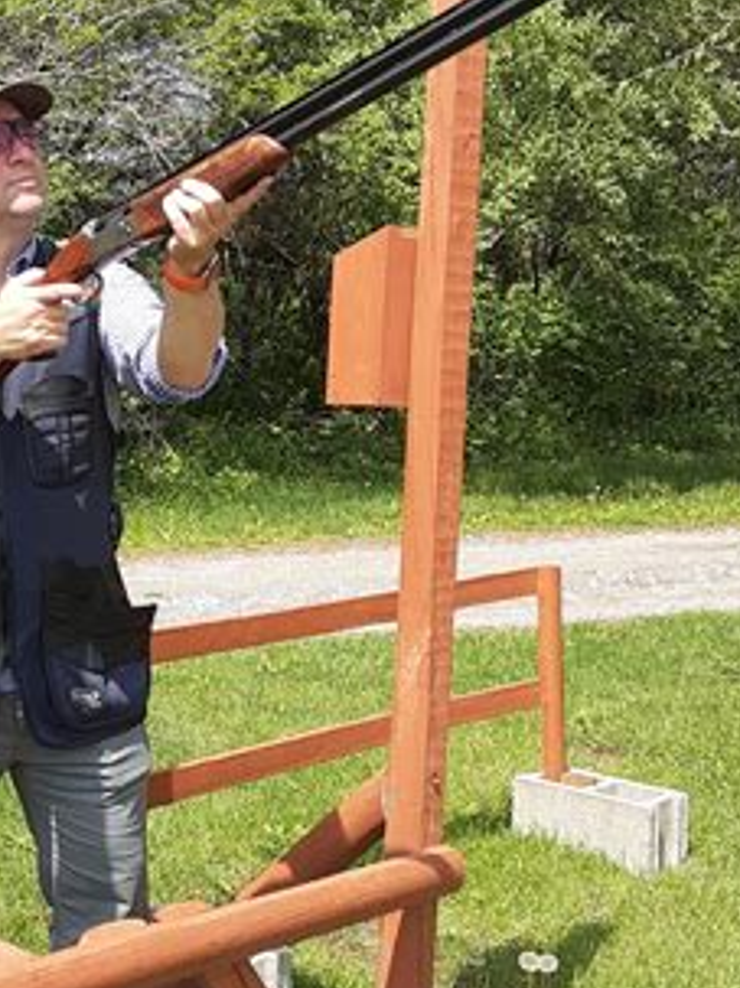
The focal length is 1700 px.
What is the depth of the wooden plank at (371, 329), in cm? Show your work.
Edge pixels: (376, 231), (367, 409)
True span ≈ 35.7 cm
Span in pixels = √((376 - 367)² + (409 - 231)²) = 178 px
Depth = focal length · true span / span in pixels = 1700 · 35.7 / 178 = 341.0 cm
